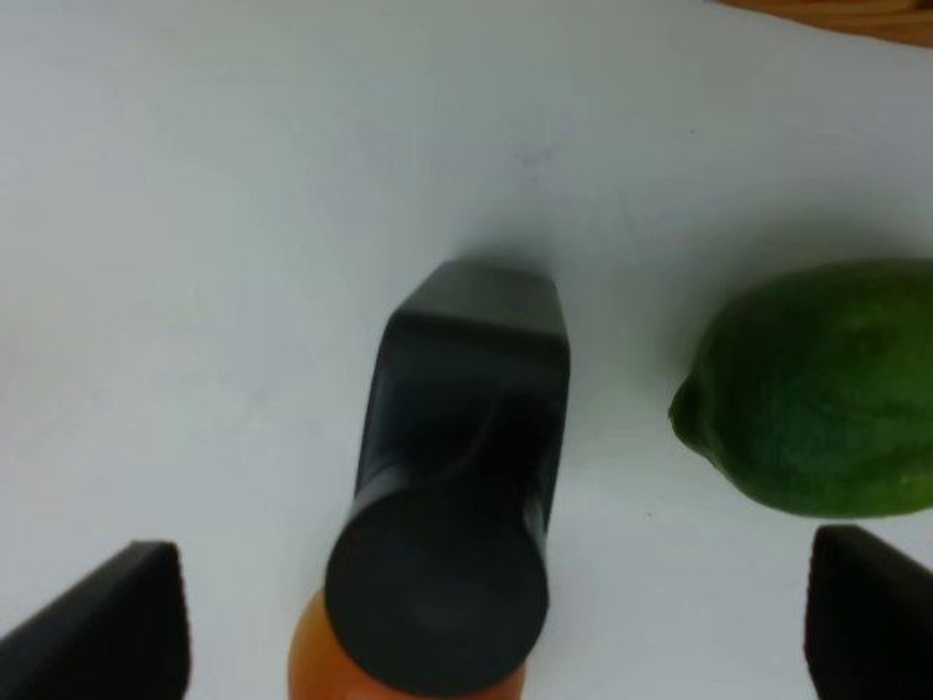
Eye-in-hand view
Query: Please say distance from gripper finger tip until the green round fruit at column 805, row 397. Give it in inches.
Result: 4.2 in.
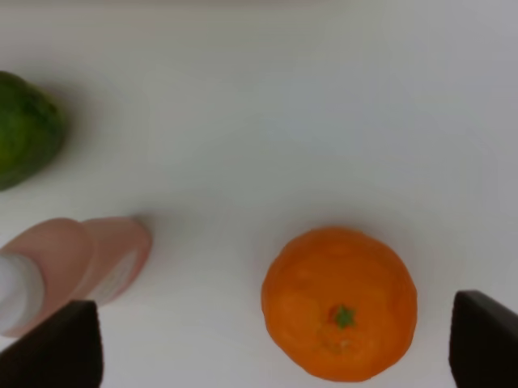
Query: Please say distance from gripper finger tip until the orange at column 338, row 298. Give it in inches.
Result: 4.2 in.
